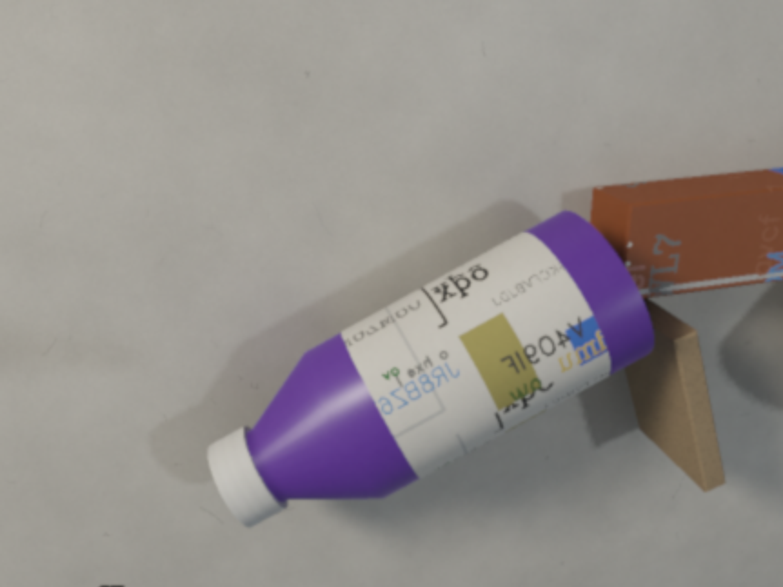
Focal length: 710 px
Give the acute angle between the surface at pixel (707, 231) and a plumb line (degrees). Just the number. 90
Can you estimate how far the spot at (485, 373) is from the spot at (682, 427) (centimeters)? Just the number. 9.3
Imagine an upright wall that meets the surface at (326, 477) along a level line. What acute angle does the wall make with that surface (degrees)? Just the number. 63
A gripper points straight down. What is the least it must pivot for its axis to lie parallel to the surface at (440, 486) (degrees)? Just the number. 90
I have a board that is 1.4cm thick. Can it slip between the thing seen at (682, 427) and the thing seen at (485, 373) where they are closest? No
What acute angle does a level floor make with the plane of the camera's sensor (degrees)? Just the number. 27
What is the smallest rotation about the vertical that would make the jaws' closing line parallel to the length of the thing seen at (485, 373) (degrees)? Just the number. 27
